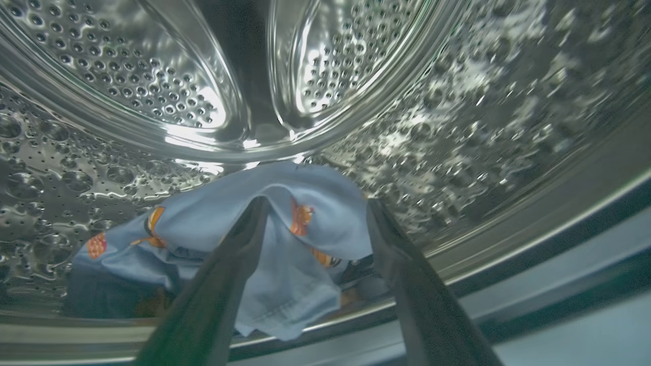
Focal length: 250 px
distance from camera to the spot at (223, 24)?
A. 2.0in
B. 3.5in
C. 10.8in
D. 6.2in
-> C. 10.8in
